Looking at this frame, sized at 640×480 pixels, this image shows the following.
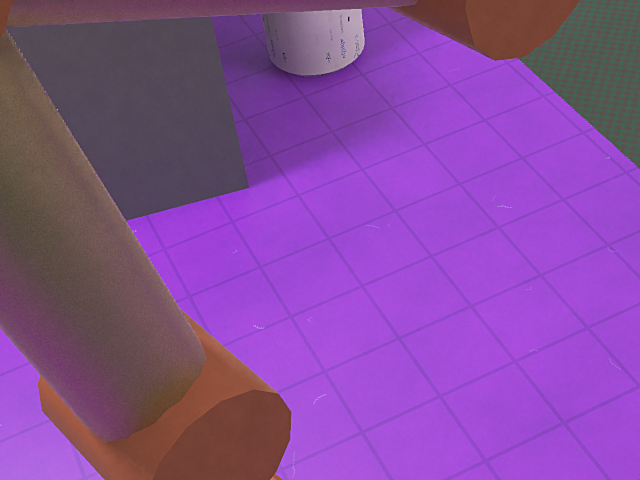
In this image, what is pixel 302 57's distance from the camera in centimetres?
92.7

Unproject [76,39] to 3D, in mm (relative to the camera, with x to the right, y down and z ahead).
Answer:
(-162, -133, 729)

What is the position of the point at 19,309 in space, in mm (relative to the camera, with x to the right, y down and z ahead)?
(-108, 25, 394)

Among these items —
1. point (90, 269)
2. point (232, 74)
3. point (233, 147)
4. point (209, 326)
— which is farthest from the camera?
point (232, 74)

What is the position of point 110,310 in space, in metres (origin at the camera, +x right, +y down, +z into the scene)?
(-0.079, 0.027, 0.412)

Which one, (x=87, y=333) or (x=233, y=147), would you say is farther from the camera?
(x=233, y=147)

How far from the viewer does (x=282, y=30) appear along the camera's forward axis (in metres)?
0.91

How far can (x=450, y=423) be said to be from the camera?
67.6cm

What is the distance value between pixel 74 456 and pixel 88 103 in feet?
0.80

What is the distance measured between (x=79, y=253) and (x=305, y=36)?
1.824 feet

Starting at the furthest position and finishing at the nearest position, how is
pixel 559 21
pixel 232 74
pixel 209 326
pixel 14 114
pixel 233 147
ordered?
pixel 232 74
pixel 233 147
pixel 209 326
pixel 559 21
pixel 14 114

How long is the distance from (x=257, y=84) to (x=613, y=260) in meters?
0.35

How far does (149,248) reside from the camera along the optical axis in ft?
2.69

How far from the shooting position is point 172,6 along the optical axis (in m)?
0.36

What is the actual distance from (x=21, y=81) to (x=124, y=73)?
41.4cm

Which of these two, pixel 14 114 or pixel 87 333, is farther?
pixel 87 333

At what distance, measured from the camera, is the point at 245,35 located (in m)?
1.00

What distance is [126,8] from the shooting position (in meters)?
0.35

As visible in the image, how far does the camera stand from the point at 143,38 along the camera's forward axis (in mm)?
741

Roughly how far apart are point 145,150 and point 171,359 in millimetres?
374

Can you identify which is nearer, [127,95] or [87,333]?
[87,333]

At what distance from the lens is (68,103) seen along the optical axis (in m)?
0.76

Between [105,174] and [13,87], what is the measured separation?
0.47m
